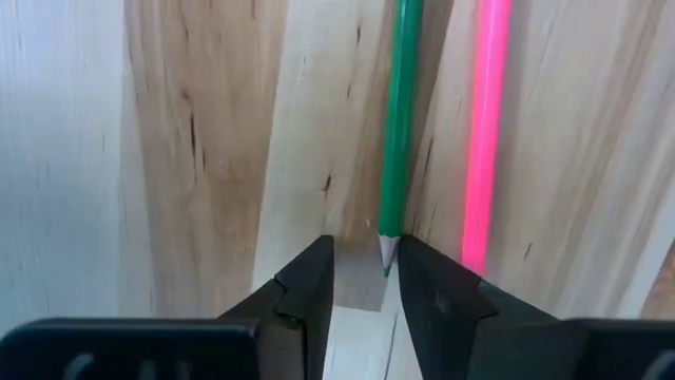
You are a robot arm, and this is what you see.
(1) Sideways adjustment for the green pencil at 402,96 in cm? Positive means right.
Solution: 0.7
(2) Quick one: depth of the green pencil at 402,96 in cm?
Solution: 9.2
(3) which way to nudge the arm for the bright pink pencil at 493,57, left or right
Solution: right
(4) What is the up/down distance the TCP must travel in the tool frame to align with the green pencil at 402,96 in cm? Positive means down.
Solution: -4.8
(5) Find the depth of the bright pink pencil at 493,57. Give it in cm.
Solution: 8.9
